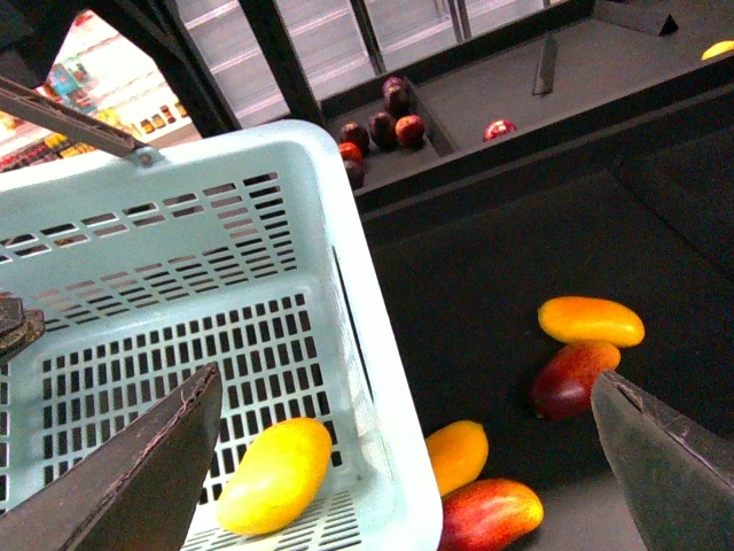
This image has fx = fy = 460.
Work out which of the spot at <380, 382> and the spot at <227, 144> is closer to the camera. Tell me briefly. The spot at <380, 382> is closer to the camera.
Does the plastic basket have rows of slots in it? Yes, its sides and bottom have many slots.
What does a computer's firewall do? Blocks unwanted network traffic
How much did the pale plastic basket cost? I can't tell the basket's price from the photo.
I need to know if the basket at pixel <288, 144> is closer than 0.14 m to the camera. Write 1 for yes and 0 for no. 0
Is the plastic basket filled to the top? No, the part of the basket in view is mostly empty.
